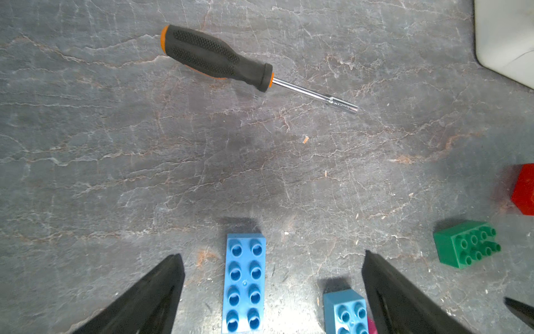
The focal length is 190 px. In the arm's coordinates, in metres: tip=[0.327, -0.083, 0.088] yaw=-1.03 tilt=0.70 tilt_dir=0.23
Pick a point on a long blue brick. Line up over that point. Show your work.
Long blue brick: at (244, 283)
Spot straight below the gripper: (252, 244)
Gap right in the picture ≈ -0.007 m
Gap up in the picture ≈ -0.026 m
Picture right, in the arm's axes = (cos(yaw), sin(yaw)) = (cos(-1.03), sin(-1.03)) = (0.515, -0.857)
Picture up, in the arm's axes = (-sin(yaw), cos(yaw)) = (0.857, 0.515)
Move = gap right × picture right + gap up × picture up = -0.007 × (0.515, -0.857) + (-0.026) × (0.857, 0.515) = (-0.026, -0.007) m
Target = tip + move = (0.327, -0.083) + (-0.026, -0.007) = (0.301, -0.090) m
Length of the move = √((-0.026)² + (-0.007)²) = 0.027 m
Lined up already (within 0.02 m)? 0.027 ≥ 0.02, so no
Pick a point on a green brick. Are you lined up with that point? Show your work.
Green brick: at (467, 244)
Spot straight below the gripper: (252, 244)
Gap right in the picture ≈ 0.231 m
Gap up in the picture ≈ -0.012 m
Picture right, in the arm's axes = (cos(yaw), sin(yaw)) = (cos(-1.03), sin(-1.03)) = (0.515, -0.857)
Picture up, in the arm's axes = (-sin(yaw), cos(yaw)) = (0.857, 0.515)
Move = gap right × picture right + gap up × picture up = 0.231 × (0.515, -0.857) + (-0.012) × (0.857, 0.515) = (0.109, -0.204) m
Target = tip + move = (0.327, -0.083) + (0.109, -0.204) = (0.436, -0.287) m
Length of the move = √(0.109² + (-0.204)²) = 0.231 m
Lined up (within 0.02 m)? 0.231 ≥ 0.02, so no
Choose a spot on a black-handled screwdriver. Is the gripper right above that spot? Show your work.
Black-handled screwdriver: at (216, 54)
Spot straight below the gripper: (252, 244)
Gap right in the picture ≈ -0.036 m
Gap up in the picture ≈ 0.143 m
Picture right, in the arm's axes = (cos(yaw), sin(yaw)) = (cos(-1.03), sin(-1.03)) = (0.515, -0.857)
Picture up, in the arm's axes = (-sin(yaw), cos(yaw)) = (0.857, 0.515)
Move = gap right × picture right + gap up × picture up = -0.036 × (0.515, -0.857) + 0.143 × (0.857, 0.515) = (0.104, 0.104) m
Target = tip + move = (0.327, -0.083) + (0.104, 0.104) = (0.431, 0.021) m
Length of the move = √(0.104² + 0.104²) = 0.147 m
Lined up (within 0.02 m)? 0.147 ≥ 0.02, so no
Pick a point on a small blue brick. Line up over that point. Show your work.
Small blue brick: at (345, 312)
Spot straight below the gripper: (252, 244)
Gap right in the picture ≈ 0.079 m
Gap up in the picture ≈ -0.055 m
Picture right, in the arm's axes = (cos(yaw), sin(yaw)) = (cos(-1.03), sin(-1.03)) = (0.515, -0.857)
Picture up, in the arm's axes = (-sin(yaw), cos(yaw)) = (0.857, 0.515)
Move = gap right × picture right + gap up × picture up = 0.079 × (0.515, -0.857) + (-0.055) × (0.857, 0.515) = (-0.006, -0.096) m
Target = tip + move = (0.327, -0.083) + (-0.006, -0.096) = (0.321, -0.179) m
Length of the move = √((-0.006)² + (-0.096)²) = 0.096 m
Lined up already (within 0.02 m)? 0.096 ≥ 0.02, so no
